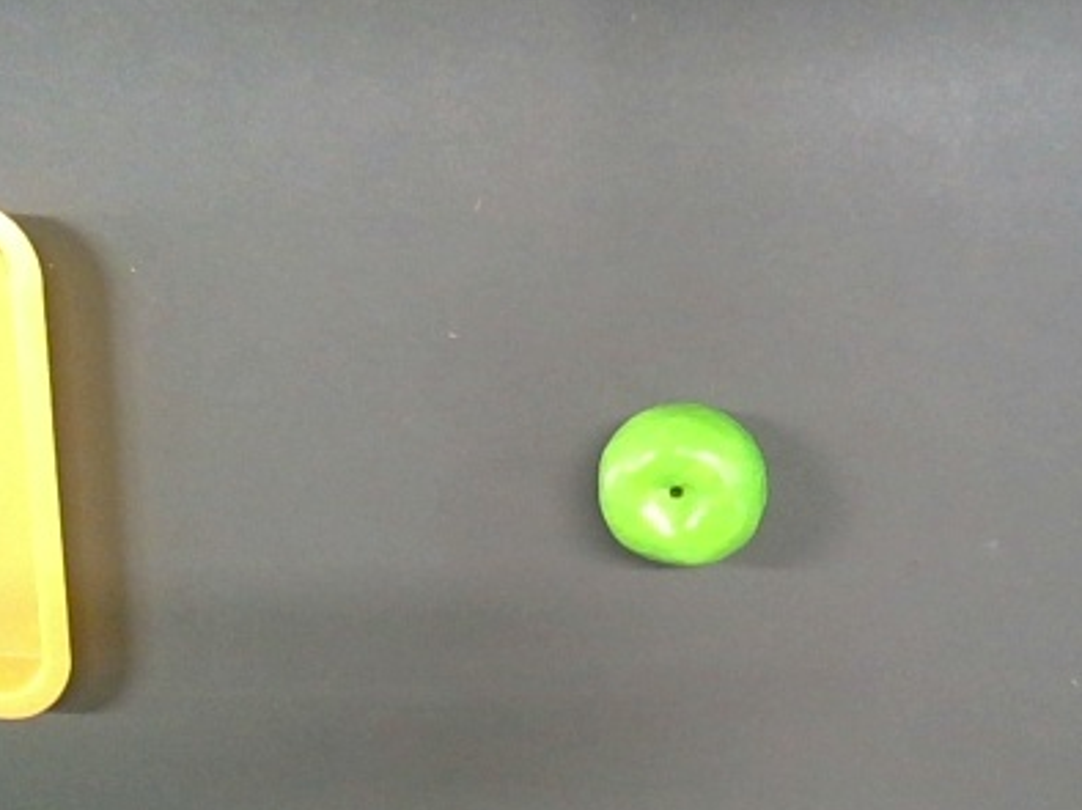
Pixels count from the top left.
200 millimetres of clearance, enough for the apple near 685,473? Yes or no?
yes
